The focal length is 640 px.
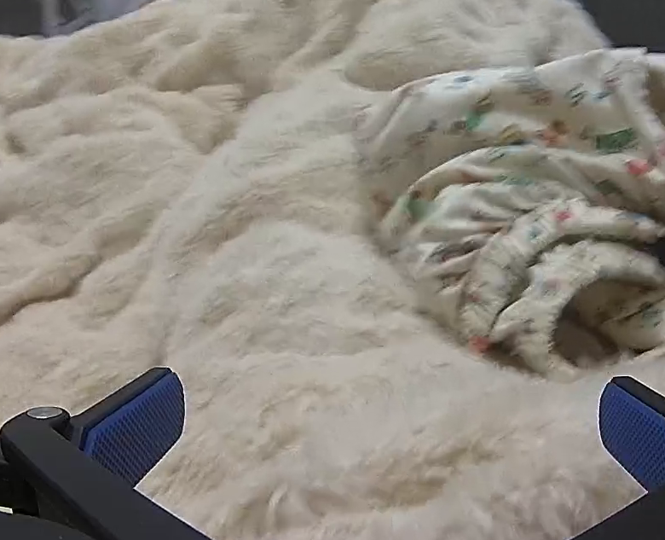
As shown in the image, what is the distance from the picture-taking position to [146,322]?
0.40 meters

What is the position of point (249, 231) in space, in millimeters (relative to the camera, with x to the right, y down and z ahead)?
(-49, -22, 379)

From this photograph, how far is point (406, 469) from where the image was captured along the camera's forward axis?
175 mm

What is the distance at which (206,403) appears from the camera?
0.24 m

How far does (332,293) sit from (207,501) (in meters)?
0.14

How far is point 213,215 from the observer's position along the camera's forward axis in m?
0.41

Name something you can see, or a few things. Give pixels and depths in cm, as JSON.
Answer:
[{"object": "fluffy blanket", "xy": [29, 219], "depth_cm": 55.9}]

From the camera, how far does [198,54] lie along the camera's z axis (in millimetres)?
710

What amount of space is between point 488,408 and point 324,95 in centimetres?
36.9

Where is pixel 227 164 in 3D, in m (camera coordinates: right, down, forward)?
(-0.078, -0.076, 0.463)

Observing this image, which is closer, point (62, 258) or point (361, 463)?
point (361, 463)

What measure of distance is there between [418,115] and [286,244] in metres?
0.10

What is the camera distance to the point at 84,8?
1.85 metres

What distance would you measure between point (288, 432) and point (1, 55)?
1.08 m

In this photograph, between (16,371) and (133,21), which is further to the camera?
(133,21)

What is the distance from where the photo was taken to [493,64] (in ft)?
1.77

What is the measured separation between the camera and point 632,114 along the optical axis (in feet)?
0.82

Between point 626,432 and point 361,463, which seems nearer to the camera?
point 626,432
